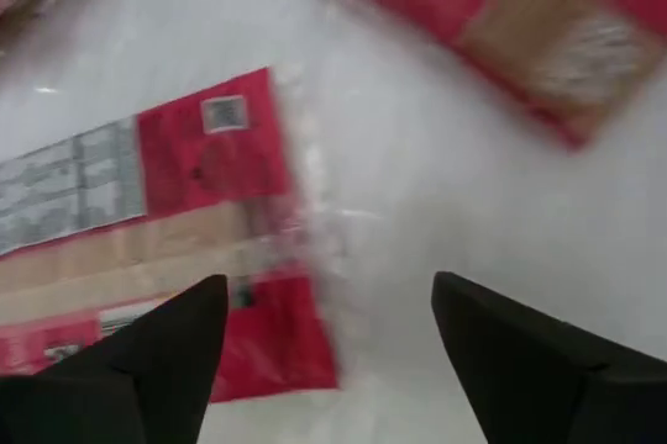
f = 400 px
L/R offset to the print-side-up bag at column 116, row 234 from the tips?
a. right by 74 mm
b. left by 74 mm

b

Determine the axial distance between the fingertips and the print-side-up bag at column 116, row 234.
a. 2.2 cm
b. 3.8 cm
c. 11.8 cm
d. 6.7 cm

b

